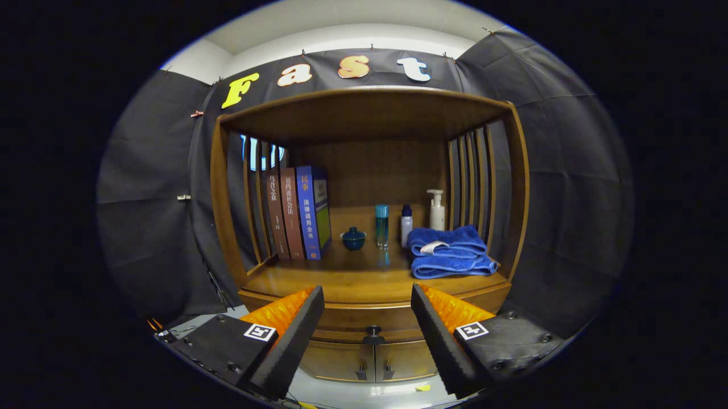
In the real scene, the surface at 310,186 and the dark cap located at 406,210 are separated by 27.0 cm, point to point.
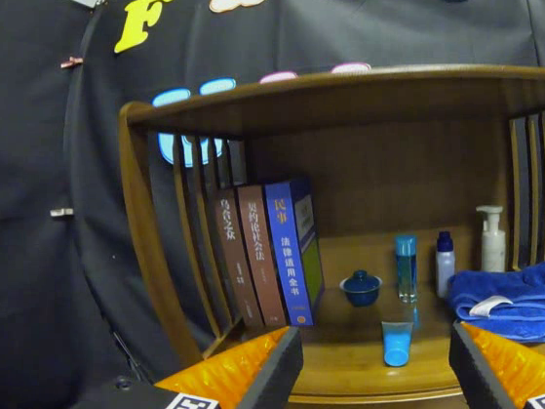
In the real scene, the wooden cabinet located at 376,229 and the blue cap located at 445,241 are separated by 14.5 cm, point to point.
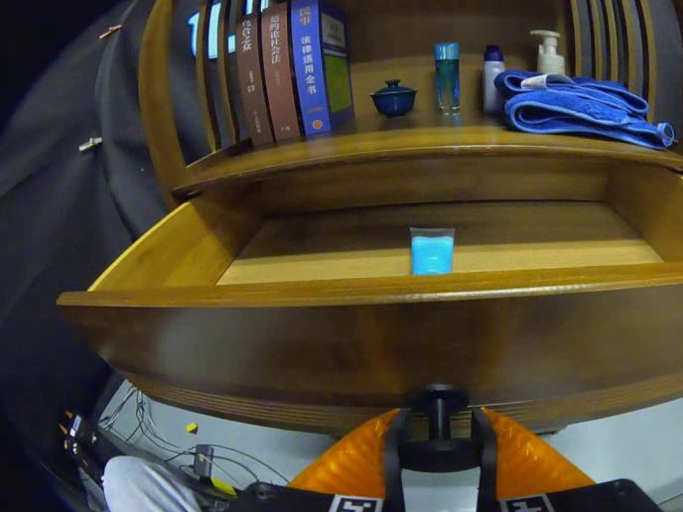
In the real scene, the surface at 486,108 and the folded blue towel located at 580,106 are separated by 21.5 cm, point to point.
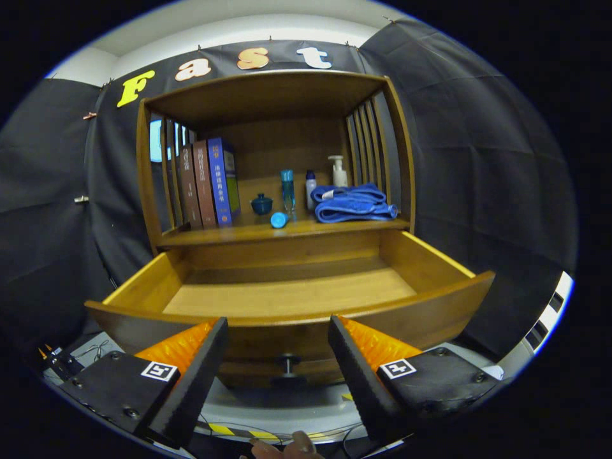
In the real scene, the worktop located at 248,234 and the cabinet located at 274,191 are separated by 32.3 cm, point to point.
